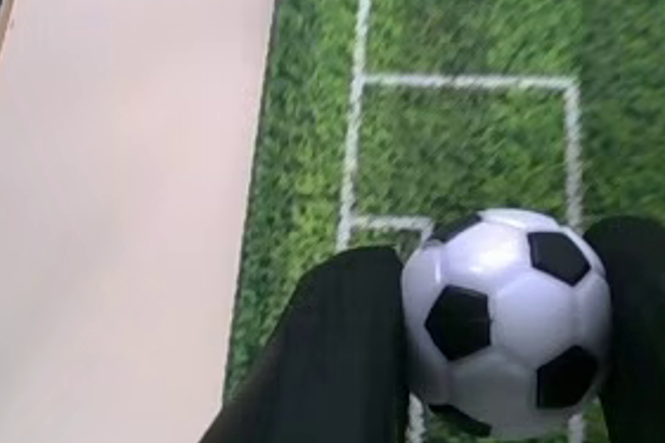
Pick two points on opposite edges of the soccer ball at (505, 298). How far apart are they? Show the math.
Physical span ≈ 2.2 cm
Edge pixels: (505, 209), (505, 439)
Span in the image = 439 - 209 = 230 px
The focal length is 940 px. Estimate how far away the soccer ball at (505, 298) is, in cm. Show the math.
Depth = focal length × physical span / span in the image = 940 × 2.2 / 230 = 9.0 cm
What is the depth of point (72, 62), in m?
0.142
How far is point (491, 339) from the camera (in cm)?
8.5
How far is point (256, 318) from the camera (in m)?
0.124
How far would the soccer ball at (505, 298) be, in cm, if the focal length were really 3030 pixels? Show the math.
Depth = focal length × physical span / span in the image = 3030 × 2.2 / 230 = 29.0 cm
